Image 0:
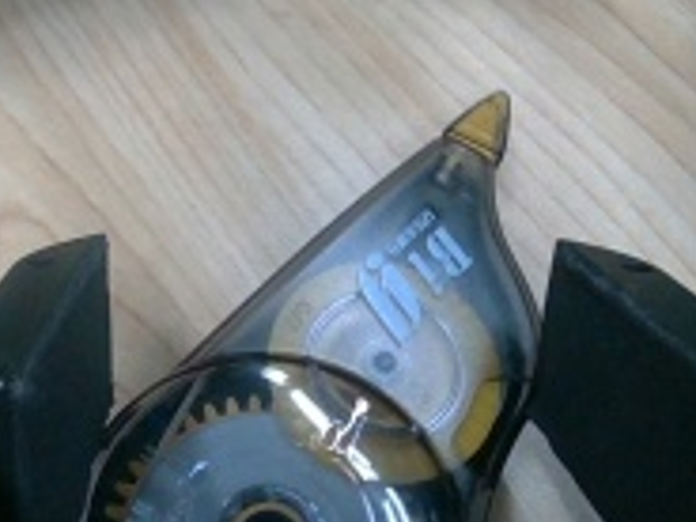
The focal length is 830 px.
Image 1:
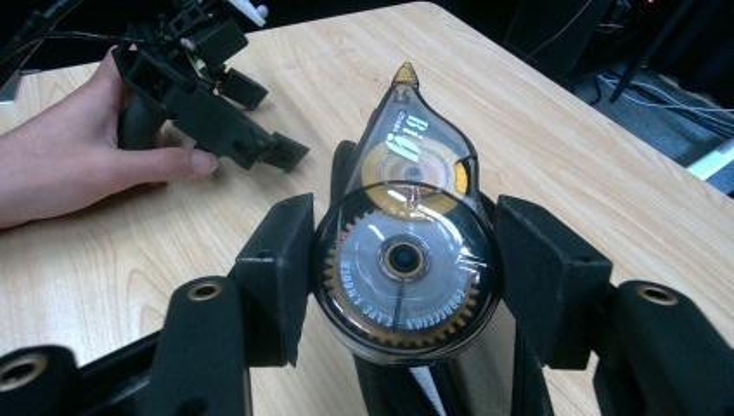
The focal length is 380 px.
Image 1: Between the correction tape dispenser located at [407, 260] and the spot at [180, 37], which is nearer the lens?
The correction tape dispenser located at [407, 260]
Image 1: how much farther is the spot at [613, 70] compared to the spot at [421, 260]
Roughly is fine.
155 cm
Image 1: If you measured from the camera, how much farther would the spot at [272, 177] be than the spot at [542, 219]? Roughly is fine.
22 cm
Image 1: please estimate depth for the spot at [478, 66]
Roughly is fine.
45 cm
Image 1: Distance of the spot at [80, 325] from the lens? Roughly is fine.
21 cm
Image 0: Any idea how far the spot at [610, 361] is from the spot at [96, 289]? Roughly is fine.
5 cm
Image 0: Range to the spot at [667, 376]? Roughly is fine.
8 cm
